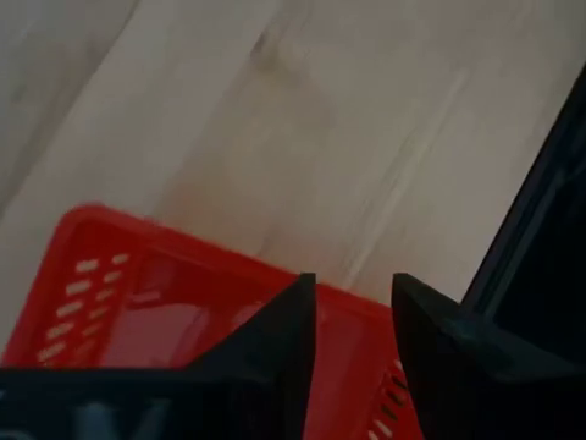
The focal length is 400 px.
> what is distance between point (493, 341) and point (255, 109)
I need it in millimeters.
About 154 millimeters.
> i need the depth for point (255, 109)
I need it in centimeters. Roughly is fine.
About 19 centimeters.
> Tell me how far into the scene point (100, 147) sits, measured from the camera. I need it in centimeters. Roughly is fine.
About 18 centimeters.
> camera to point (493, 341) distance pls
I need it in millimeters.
About 64 millimeters.
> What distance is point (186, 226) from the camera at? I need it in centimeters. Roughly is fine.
About 19 centimeters.
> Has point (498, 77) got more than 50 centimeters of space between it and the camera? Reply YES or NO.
NO.
